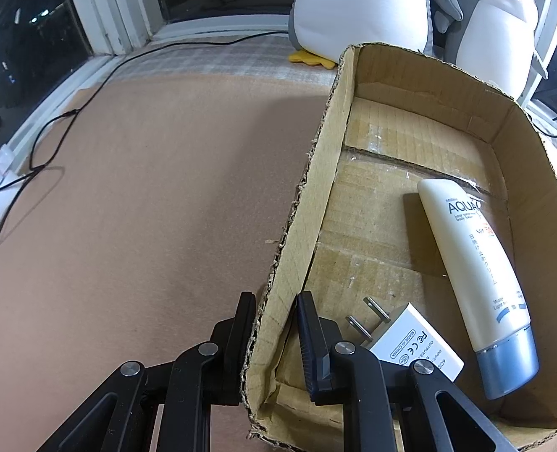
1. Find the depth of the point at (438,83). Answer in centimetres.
The camera sees the point at (438,83) at a depth of 17.4 cm.
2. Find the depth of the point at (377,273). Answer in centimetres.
The camera sees the point at (377,273) at a depth of 13.5 cm.
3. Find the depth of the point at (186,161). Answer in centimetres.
The camera sees the point at (186,161) at a depth of 19.0 cm.
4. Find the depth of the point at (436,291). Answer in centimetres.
The camera sees the point at (436,291) at a depth of 12.7 cm.
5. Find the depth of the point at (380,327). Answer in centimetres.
The camera sees the point at (380,327) at a depth of 11.3 cm.
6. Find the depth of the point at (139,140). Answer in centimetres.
The camera sees the point at (139,140) at a depth of 21.0 cm.
